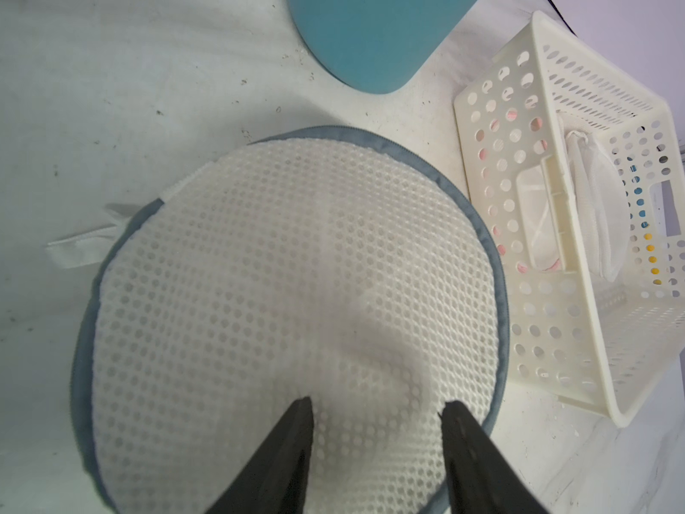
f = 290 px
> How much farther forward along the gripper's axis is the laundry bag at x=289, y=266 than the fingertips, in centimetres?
2.7 cm
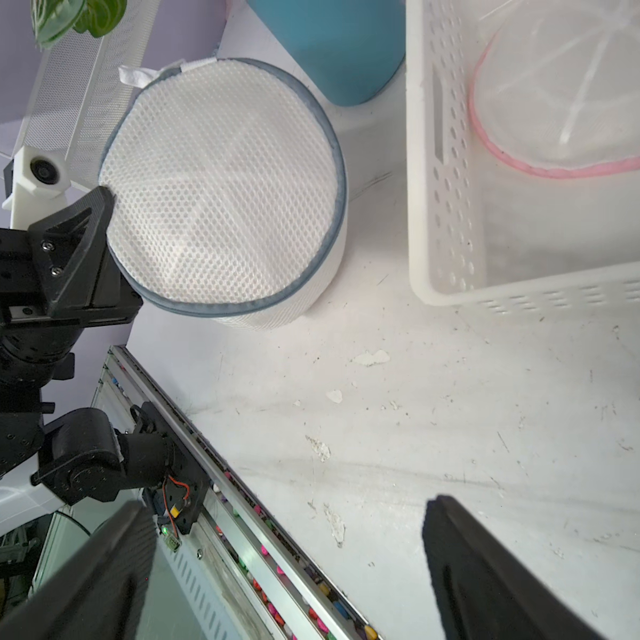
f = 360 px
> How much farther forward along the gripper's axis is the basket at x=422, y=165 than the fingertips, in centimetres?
16.6 cm
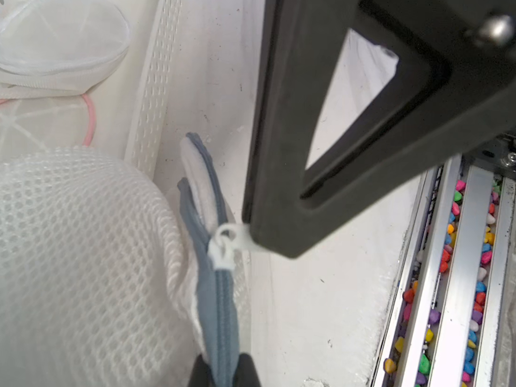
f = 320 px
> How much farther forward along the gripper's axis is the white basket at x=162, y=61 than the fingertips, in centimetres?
29.0 cm
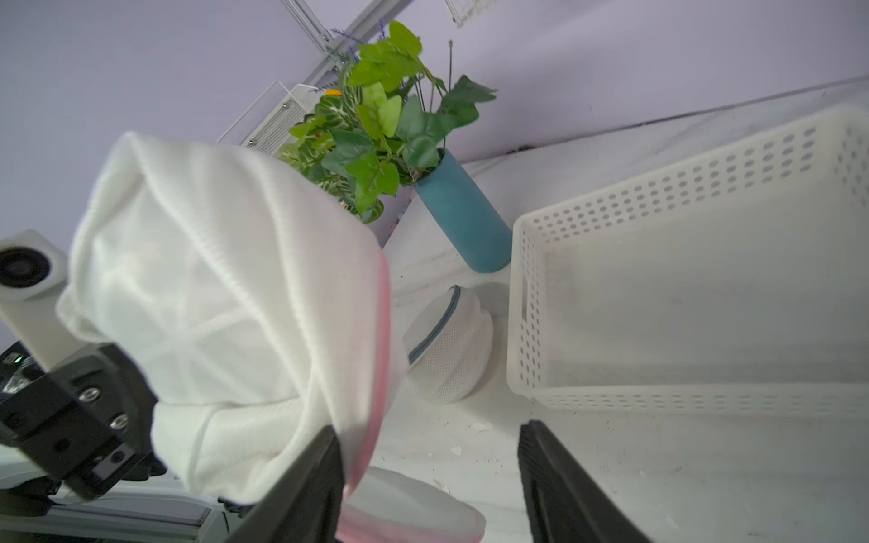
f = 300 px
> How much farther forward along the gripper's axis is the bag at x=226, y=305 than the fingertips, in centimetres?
2.1 cm
